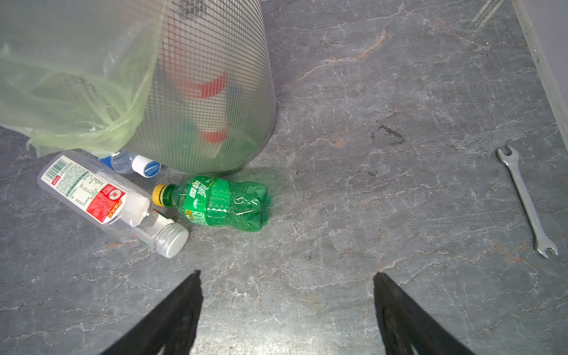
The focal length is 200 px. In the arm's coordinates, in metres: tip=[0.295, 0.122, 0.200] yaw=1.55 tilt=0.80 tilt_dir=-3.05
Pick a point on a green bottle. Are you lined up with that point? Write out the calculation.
Green bottle: pixel (216, 202)
Where the gripper would land if lowered vertically: (305, 260)
Gap right in the picture ≈ -0.108 m
Gap up in the picture ≈ 0.064 m
Picture right, in the arm's axes = (cos(yaw), sin(yaw)) = (cos(1.55), sin(1.55)) = (0.021, 1.000)
Picture up, in the arm's axes = (-sin(yaw), cos(yaw)) = (-1.000, 0.021)
Move = gap right × picture right + gap up × picture up = -0.108 × (0.021, 1.000) + 0.064 × (-1.000, 0.021) = (-0.066, -0.107) m
Target = tip + move = (0.295, 0.122) + (-0.066, -0.107) = (0.229, 0.015) m
Distance to move = √((-0.066)² + (-0.107)²) = 0.126 m
Lined up (within 0.02 m)? 0.126 ≥ 0.02, so no
